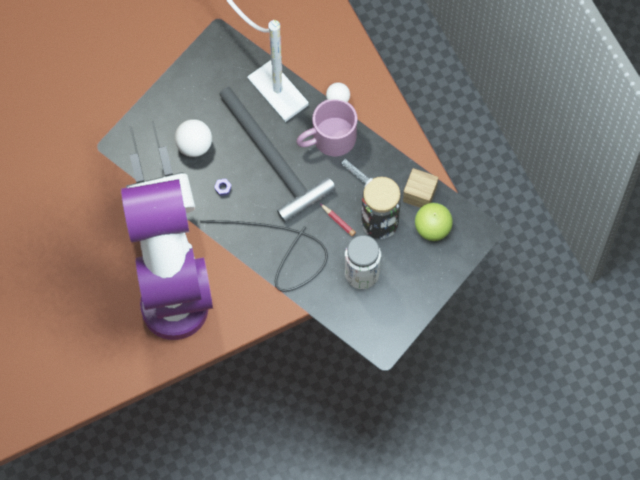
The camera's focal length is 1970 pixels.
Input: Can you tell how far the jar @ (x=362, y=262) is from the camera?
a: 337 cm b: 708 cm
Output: a
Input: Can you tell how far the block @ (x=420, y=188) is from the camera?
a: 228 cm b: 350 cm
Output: b
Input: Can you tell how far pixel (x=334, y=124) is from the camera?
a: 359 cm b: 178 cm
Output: a
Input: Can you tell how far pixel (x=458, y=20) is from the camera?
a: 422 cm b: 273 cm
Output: a
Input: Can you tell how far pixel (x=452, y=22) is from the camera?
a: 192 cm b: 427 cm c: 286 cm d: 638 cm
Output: b
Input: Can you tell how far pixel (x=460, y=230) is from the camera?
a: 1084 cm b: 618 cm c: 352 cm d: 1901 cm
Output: c
